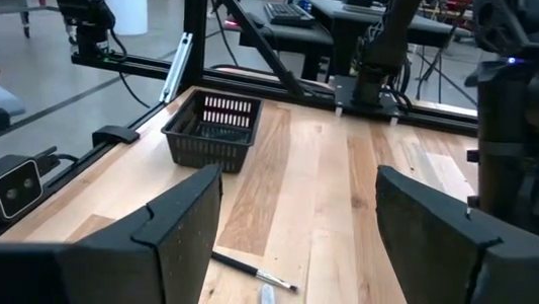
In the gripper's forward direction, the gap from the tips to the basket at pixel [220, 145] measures 0.26 meters.
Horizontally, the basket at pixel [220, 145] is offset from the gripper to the left.
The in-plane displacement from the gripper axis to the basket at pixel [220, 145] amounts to 0.06 meters left and 0.11 meters down.
